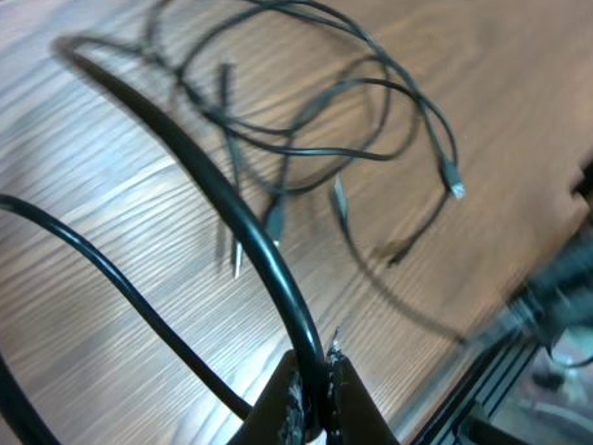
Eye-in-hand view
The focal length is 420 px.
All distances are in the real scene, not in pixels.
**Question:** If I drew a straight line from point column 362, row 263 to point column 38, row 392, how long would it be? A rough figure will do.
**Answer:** Just about 26 cm.

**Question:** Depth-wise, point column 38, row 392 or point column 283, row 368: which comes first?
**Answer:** Point column 283, row 368, it seems.

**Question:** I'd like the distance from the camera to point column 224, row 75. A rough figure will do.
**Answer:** Approximately 32 cm.

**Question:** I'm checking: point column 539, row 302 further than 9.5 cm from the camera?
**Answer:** yes

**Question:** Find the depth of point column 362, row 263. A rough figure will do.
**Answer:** About 39 cm.

